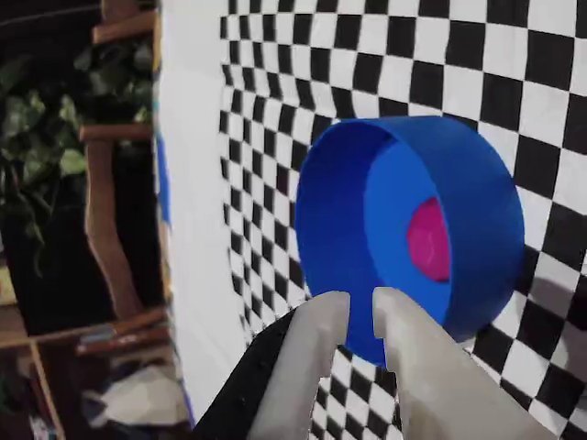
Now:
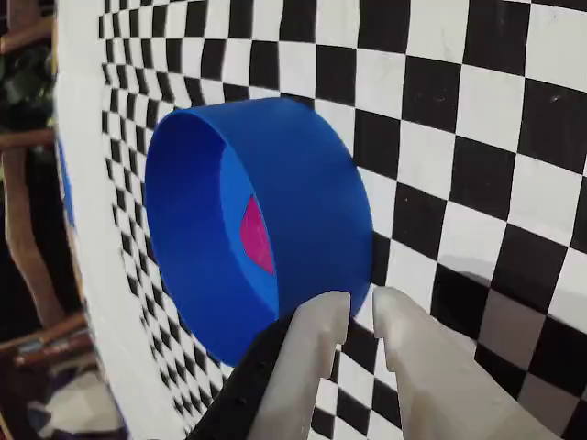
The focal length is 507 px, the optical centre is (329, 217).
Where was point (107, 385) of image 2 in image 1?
[179, 379]
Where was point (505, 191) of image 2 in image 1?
out of view
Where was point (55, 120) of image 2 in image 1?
[154, 115]
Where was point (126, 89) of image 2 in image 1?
[253, 92]
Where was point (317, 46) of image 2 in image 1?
[485, 74]
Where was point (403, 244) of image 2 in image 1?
[551, 256]
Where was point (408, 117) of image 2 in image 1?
[568, 147]
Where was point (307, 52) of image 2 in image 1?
[474, 78]
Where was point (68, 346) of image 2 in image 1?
[136, 339]
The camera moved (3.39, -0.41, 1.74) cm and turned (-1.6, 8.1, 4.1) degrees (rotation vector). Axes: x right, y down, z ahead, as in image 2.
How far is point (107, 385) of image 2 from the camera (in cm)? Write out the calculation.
Match in image 1: (179, 379)
Lens distortion: too large to triangulate
Depth ≈ 71.2 cm
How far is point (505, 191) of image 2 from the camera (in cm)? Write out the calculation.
Match in image 1: out of view, so can't triangulate
Depth ≈ 12.7 cm
